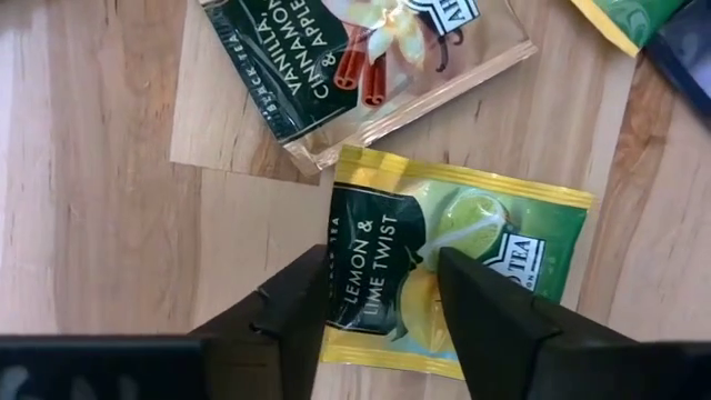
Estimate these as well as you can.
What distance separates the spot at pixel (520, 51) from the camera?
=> I'd say 95 millimeters.
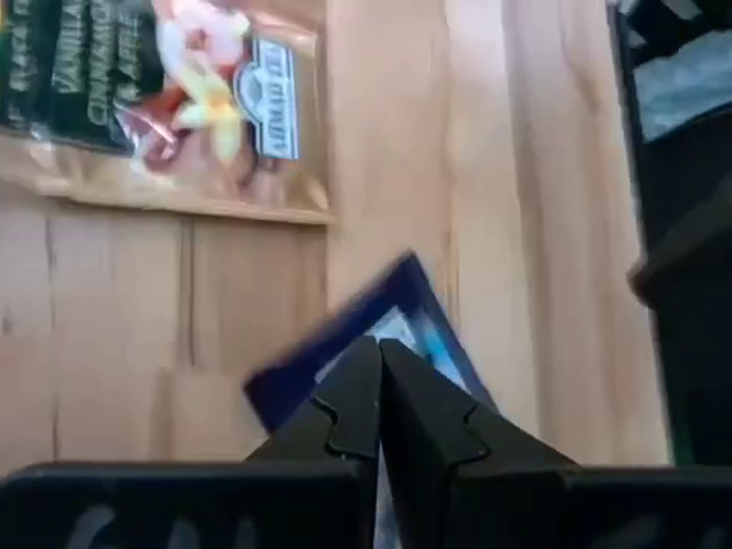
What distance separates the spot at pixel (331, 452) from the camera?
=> I'd say 60 millimeters.
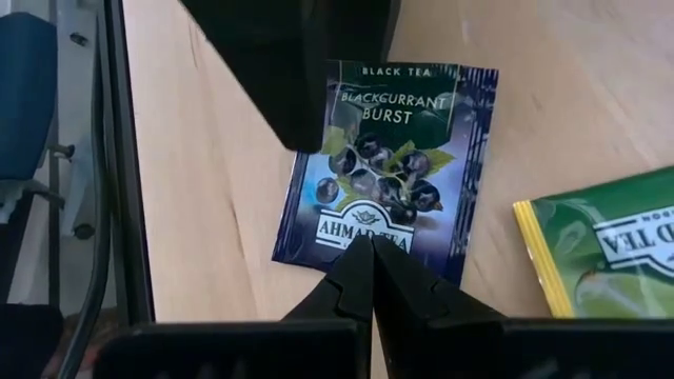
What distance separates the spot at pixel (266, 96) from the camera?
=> I'd say 99 millimeters.
